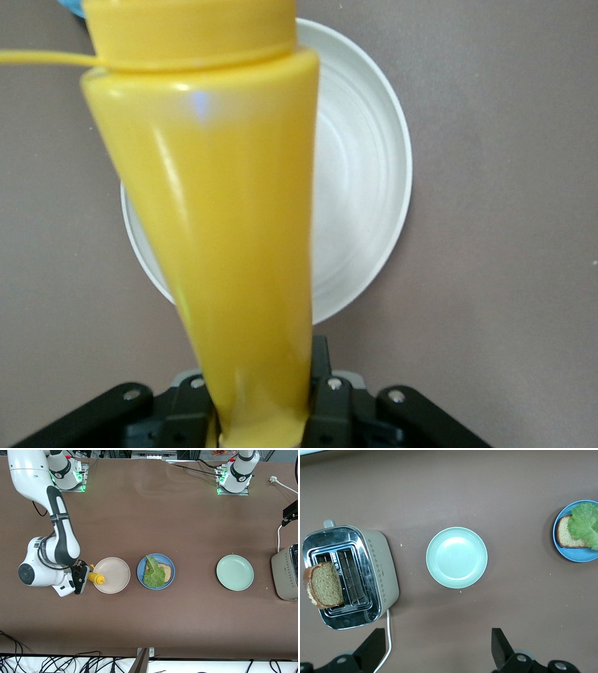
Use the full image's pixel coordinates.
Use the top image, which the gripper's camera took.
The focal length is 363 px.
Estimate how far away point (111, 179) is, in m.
0.295
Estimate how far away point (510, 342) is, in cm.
20.0
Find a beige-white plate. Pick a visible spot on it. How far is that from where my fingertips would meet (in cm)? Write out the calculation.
Where the fingertips would meet: at (277, 356), depth ≈ 16.4 cm
Beige-white plate: at (368, 196), depth ≈ 21.8 cm
Forward = object depth - fingertip depth = 21.8 - 16.4 = 5.4 cm
Right of the fingertips ≈ 5.1 cm
Down from the fingertips ≈ -7.7 cm
Total distance = √(forward² + right² + down²) = √(5.4² + 5.1² + (-7.7)²) = 10.7 cm
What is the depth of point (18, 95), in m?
0.333
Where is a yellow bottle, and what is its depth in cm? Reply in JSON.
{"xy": [234, 234], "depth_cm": 6.8}
